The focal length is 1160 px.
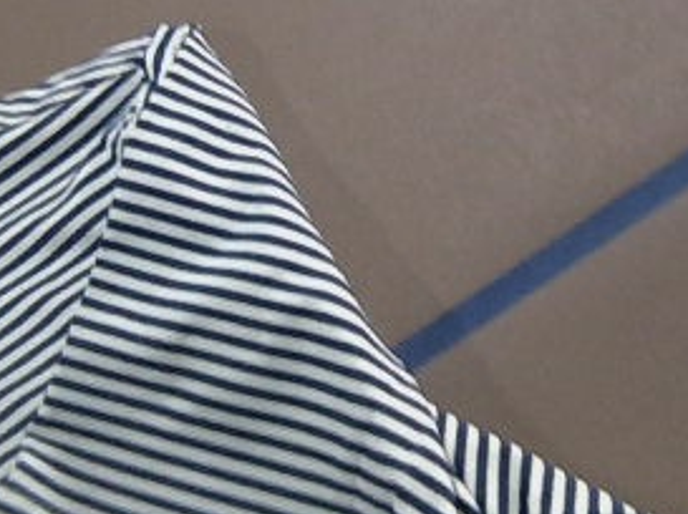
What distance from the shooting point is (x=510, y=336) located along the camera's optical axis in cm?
32.6

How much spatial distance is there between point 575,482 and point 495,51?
14.4 centimetres

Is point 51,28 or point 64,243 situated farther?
point 51,28

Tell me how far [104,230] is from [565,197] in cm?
13.3

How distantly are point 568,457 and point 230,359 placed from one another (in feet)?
0.31

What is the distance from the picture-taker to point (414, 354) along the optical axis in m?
0.33

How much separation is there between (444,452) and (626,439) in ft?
0.17

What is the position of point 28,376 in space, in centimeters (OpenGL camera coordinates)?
(-9.0, -3.5, -34.9)

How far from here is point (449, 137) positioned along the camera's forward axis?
1.162 feet

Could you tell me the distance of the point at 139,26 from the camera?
0.41 m

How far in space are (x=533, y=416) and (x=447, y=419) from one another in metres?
0.03

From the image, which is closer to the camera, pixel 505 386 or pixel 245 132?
pixel 505 386

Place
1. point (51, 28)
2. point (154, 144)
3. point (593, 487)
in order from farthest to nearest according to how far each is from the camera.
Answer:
point (51, 28) → point (154, 144) → point (593, 487)

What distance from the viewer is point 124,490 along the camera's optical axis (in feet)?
1.04

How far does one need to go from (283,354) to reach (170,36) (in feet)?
0.41

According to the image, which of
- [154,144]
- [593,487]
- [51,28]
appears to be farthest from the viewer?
[51,28]

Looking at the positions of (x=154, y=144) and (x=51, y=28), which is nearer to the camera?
(x=154, y=144)

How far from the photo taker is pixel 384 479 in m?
0.29

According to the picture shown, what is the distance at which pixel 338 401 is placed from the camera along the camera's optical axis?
0.30 meters

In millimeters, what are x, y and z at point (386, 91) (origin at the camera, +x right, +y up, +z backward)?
(14, 51, -367)

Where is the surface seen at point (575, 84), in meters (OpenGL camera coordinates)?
(0.070, 0.052, -0.347)

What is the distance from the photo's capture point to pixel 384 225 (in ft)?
1.15

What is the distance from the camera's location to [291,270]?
317 mm
